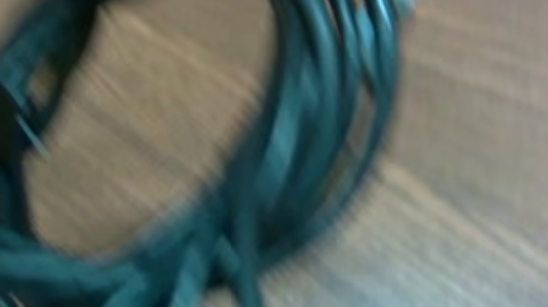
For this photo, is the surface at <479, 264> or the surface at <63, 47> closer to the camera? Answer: surface at <63, 47>
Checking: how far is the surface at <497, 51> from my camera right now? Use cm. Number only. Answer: 34.9
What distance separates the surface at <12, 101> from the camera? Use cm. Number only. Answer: 13.0
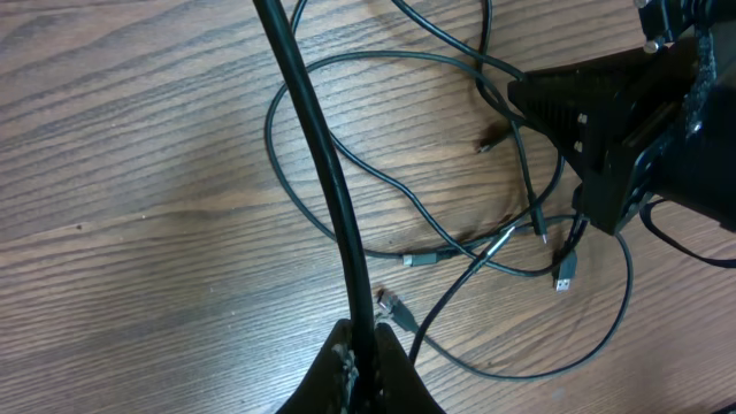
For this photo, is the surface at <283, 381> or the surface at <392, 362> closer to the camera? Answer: surface at <392, 362>
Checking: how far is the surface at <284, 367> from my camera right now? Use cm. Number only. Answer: 28.0
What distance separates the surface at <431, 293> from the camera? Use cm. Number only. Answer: 30.4
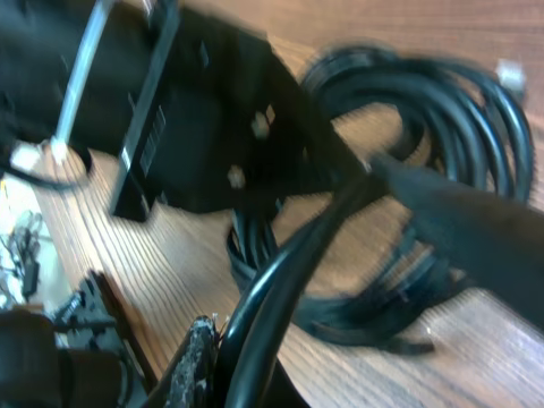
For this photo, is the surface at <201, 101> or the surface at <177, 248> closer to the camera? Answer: surface at <201, 101>
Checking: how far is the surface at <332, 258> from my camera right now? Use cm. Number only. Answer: 30.6
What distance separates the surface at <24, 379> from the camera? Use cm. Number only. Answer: 23.8
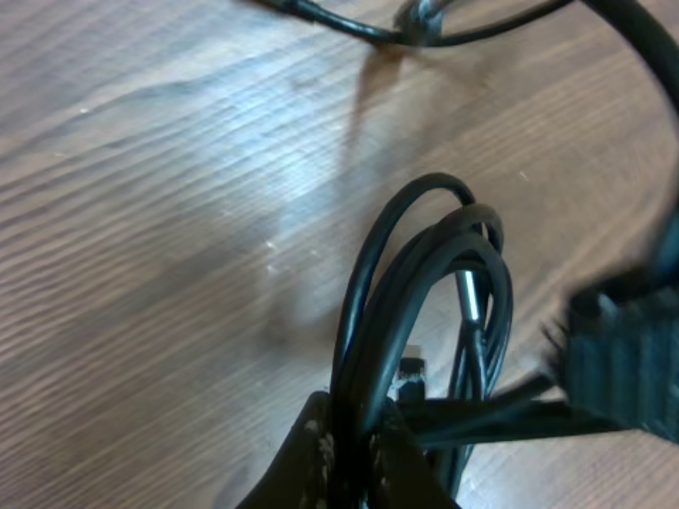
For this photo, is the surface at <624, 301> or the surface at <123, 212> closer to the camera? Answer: surface at <624, 301>
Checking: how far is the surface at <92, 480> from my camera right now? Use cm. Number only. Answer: 19.2
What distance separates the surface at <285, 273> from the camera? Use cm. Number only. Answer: 20.3
